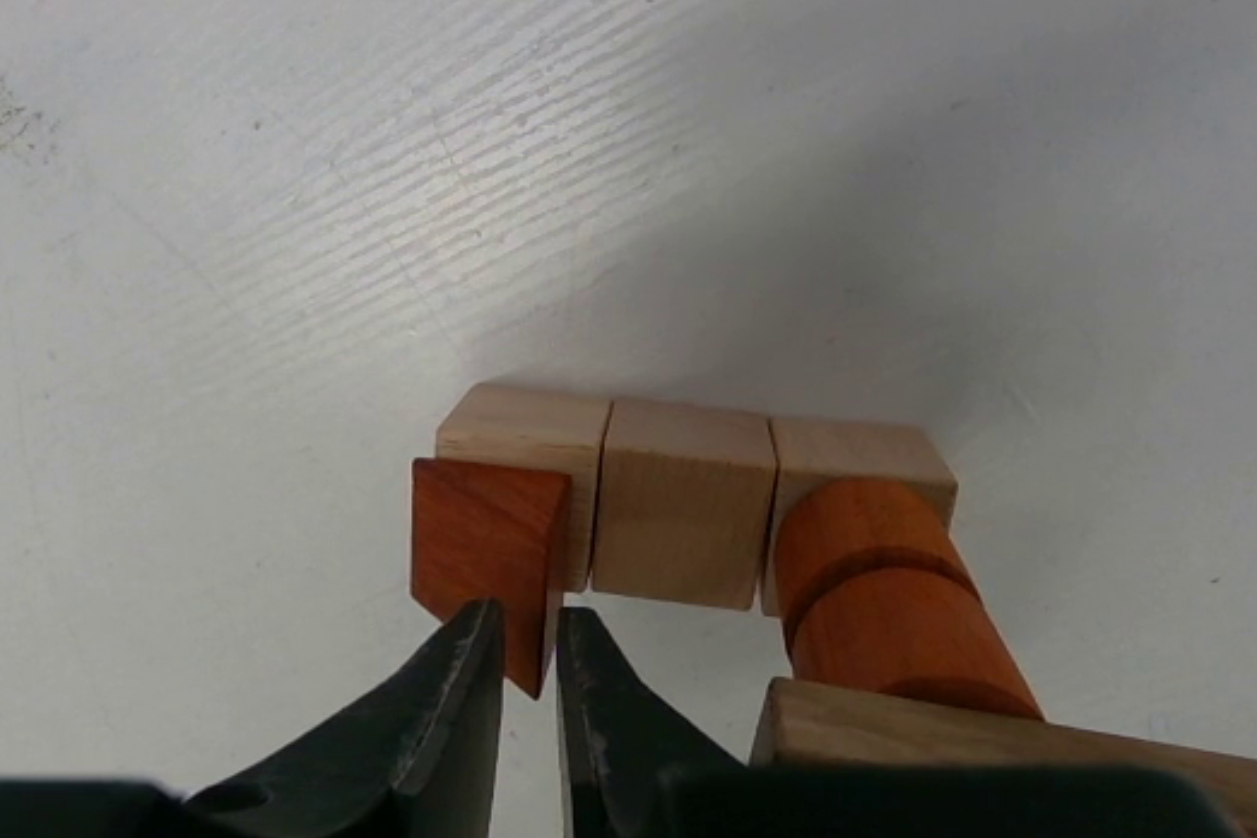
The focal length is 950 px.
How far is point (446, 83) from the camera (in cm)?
17.0
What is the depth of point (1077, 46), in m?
0.154
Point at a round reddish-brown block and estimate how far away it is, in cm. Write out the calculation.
Pixel: (896, 632)
Edges: (804, 615), (1008, 651)
Apparent span = sqrt((1008 - 804)^2 + (651 - 615)^2) = 207 px
True span: about 2.7 cm
Distance = focal length * true span / apparent span = 950 * 2.7 / 207 = 12.4 cm
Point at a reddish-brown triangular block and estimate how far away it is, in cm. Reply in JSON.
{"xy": [490, 523], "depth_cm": 15.3}
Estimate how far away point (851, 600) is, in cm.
12.7
